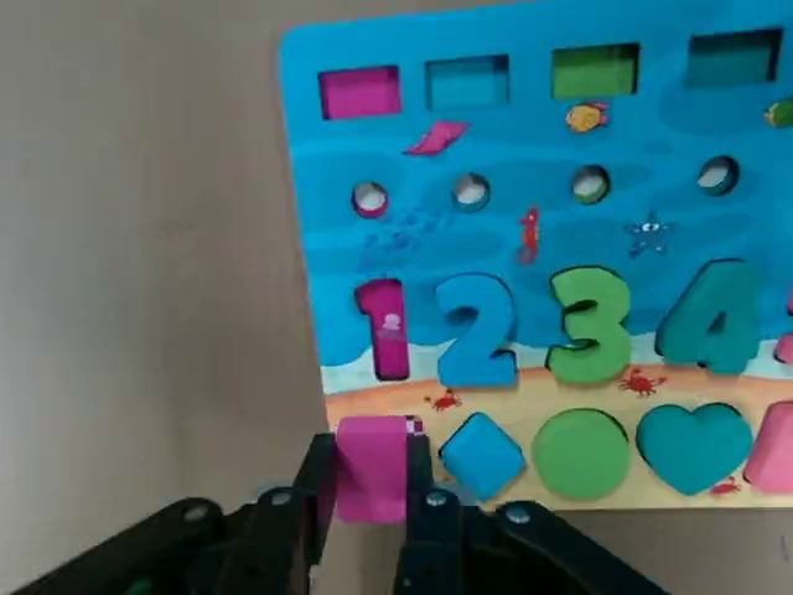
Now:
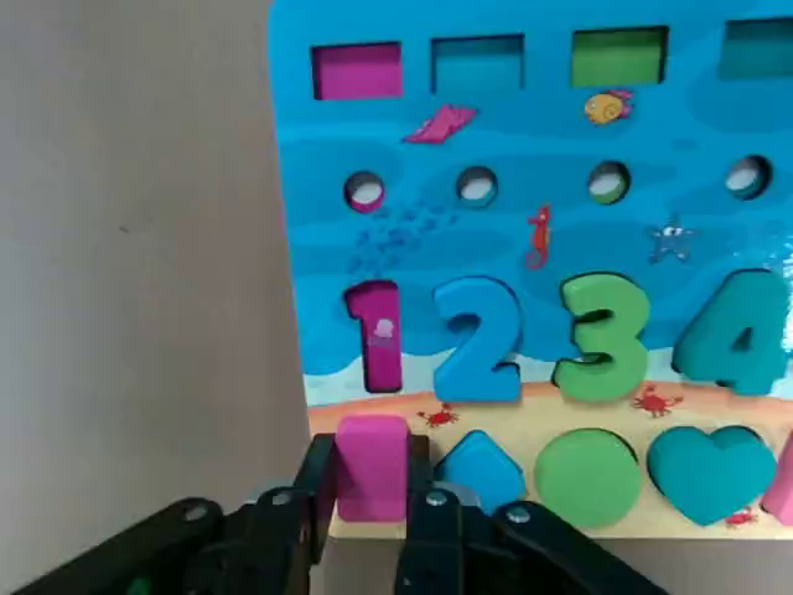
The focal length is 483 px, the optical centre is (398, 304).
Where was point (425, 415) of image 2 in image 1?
[431, 400]
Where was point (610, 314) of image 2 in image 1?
[595, 303]
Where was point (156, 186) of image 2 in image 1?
[185, 200]
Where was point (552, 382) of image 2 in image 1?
[545, 367]
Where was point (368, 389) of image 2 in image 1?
[379, 377]
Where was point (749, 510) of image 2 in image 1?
[732, 480]
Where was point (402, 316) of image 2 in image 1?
[407, 311]
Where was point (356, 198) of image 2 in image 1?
[362, 205]
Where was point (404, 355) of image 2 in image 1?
[411, 345]
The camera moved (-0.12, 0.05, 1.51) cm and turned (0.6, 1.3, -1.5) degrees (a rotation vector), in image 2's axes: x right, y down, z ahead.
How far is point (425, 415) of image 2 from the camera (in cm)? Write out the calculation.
Match in image 1: (431, 400)
Lens distortion: small
Without the rotation = (431, 400) rotated by (-0.6, -1.3, 1.5) degrees = (417, 406)
Disparity in y = 406 − 415 = -9 px, too small to triangulate
Estimated depth ≈ 14.6 cm
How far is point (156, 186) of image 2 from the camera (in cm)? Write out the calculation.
Match in image 1: (185, 200)
Lens distortion: small
Without the rotation = (185, 200) rotated by (-0.6, -1.3, 1.5) degrees = (175, 199)
Disparity in x = 175 − 156 = 19 px
Pixels from centre = 175 − 398 = -223 px
Depth = (focal length × move right − pixels from centre × move ahead) ÷ disparity = (483 × (-0.12) − (-223) × 1.51) ÷ 19 = (-57.96 − (-336.73)) ÷ 19 = 278.77 ÷ 19 = 14.7 cm
